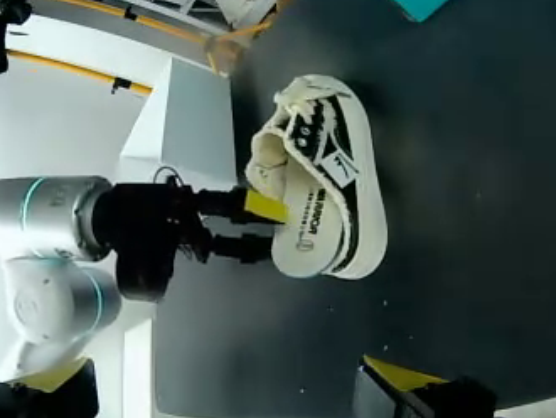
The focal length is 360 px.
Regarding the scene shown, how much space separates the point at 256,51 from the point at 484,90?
50.9cm

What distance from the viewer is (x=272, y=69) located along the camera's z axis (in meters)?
0.61

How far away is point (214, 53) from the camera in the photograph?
2.24m

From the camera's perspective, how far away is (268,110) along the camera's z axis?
58.1cm

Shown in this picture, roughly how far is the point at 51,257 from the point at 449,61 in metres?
0.46

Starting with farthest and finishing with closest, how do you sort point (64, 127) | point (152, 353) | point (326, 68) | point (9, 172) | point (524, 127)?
point (64, 127), point (9, 172), point (152, 353), point (326, 68), point (524, 127)

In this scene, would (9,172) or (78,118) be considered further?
(78,118)

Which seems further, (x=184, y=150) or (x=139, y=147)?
(x=139, y=147)

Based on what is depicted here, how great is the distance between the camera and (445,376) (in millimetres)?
242

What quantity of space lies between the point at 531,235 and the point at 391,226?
5.55 inches

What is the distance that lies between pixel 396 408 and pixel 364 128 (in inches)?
13.08

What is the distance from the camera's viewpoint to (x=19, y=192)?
12.68 inches

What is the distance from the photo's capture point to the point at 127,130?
73.00 inches

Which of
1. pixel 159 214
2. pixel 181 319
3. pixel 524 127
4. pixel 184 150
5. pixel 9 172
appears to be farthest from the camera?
pixel 9 172

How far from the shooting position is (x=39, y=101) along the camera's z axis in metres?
1.57

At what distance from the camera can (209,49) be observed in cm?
224.7

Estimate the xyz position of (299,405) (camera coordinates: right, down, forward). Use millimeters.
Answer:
(30, 220, 359)

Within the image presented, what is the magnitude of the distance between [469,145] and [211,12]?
2746 mm

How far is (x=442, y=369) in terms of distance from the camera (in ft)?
0.81

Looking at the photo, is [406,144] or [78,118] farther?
[78,118]

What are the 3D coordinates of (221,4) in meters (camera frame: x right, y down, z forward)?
(-0.376, -1.580, 2.380)

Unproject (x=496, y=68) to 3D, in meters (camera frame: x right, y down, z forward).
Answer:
(0.203, -0.131, 0.263)

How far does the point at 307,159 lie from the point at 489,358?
22.9 centimetres
